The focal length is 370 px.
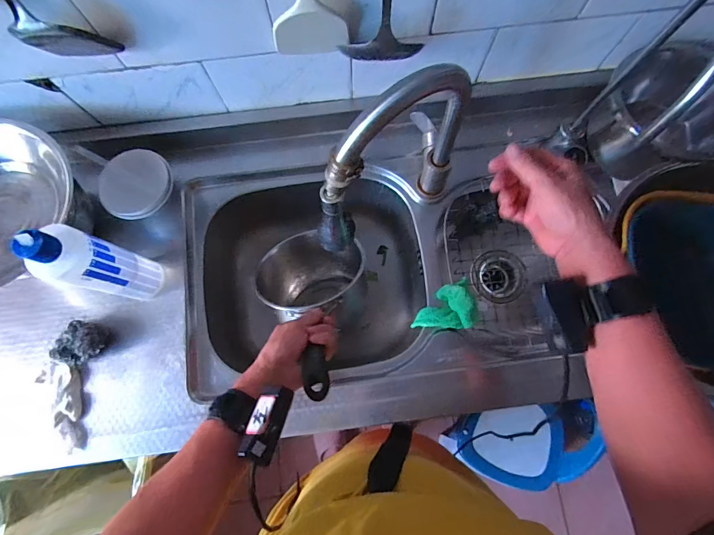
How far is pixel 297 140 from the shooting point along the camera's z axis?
2.148ft

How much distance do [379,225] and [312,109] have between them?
0.835ft

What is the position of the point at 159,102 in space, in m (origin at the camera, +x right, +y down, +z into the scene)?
(-0.289, -0.242, 0.543)

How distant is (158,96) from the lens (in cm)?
53.1

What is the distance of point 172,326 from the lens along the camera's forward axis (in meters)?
0.567

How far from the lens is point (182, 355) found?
1.836 feet

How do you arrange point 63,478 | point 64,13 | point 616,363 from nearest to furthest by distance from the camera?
point 616,363, point 64,13, point 63,478

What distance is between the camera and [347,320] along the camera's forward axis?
0.667m

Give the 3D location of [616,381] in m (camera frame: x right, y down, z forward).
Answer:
(0.227, 0.100, 0.325)

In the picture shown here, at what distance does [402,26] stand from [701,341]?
1.882 ft

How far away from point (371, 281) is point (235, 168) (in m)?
0.338

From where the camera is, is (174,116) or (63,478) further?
(63,478)

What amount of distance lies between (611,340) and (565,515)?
1154 millimetres

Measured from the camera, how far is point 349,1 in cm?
43.8

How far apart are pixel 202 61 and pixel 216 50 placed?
2.5 cm

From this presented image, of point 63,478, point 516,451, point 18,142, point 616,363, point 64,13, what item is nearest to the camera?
point 616,363

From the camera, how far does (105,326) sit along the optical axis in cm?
55.1

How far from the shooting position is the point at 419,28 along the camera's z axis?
1.536ft

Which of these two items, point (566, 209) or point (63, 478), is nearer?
point (566, 209)

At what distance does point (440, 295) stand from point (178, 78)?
0.487 m

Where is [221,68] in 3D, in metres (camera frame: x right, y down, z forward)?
(-0.184, -0.269, 0.502)

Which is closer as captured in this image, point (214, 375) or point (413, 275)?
point (214, 375)

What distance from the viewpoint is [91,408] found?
21.46 inches
